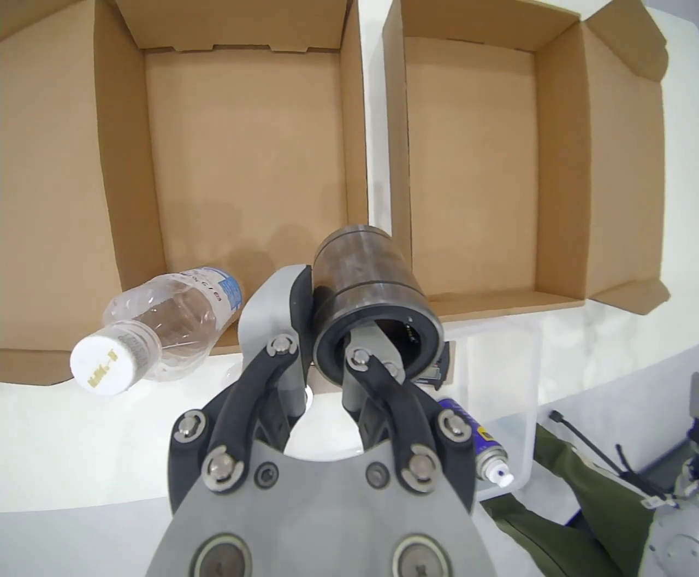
How much distance separates the camera from the steel bearing sleeve at (x=371, y=279)?
11.5cm.
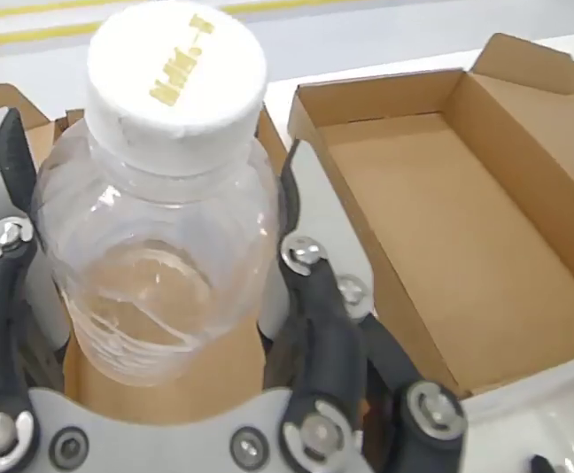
How much distance separates the camera from point (x=314, y=441)?
6.8cm.
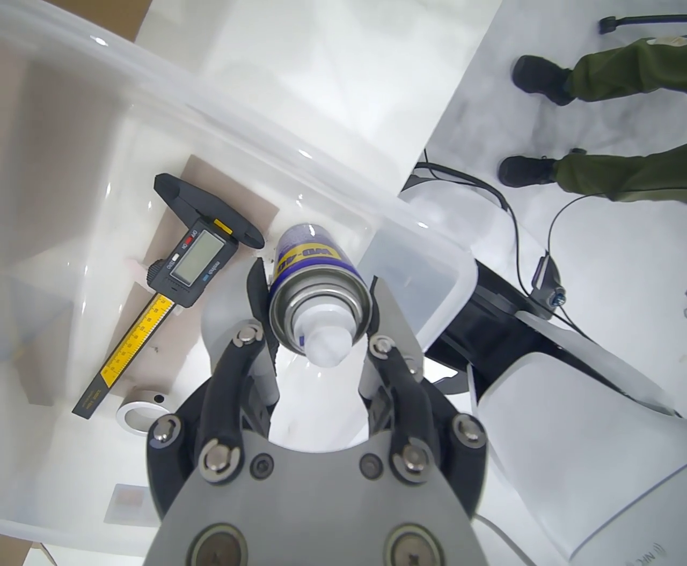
How much distance separates the camera from point (x=210, y=248)?
16.3cm.
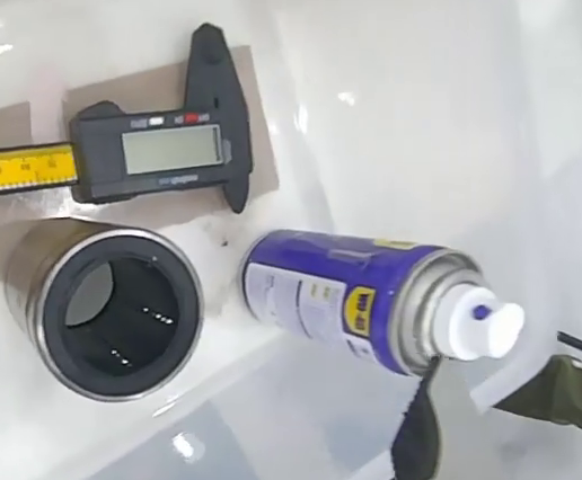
How much distance separates the camera from the blue spray can at (x=361, y=293)?
18.7cm.
